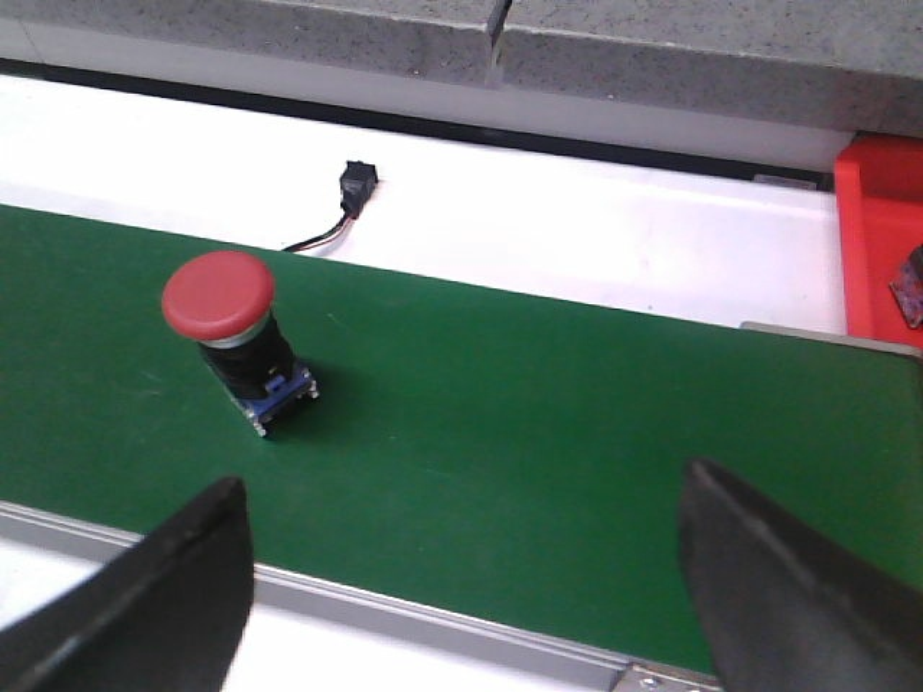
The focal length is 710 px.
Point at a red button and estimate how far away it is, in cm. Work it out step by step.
Location: (219, 294)
Endpoints: (163, 295), (273, 295)
Span in pixels = 273 - 163 = 110 px
True span ~ 3.3 cm
Depth = focal length * true span / span in pixels = 710 * 3.3 / 110 = 21.3 cm
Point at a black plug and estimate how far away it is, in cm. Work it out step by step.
Location: (361, 176)
Endpoints: (343, 210), (367, 164)
Span in pixels = sqrt((367 - 343)**2 + (210 - 164)**2) = 52 px
True span ~ 3.6 cm
Depth = focal length * true span / span in pixels = 710 * 3.6 / 52 = 49.2 cm
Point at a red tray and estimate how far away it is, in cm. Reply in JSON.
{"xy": [880, 172], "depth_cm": 43.1}
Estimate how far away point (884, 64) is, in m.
0.379
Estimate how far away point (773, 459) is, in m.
0.282
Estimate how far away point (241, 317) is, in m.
0.220
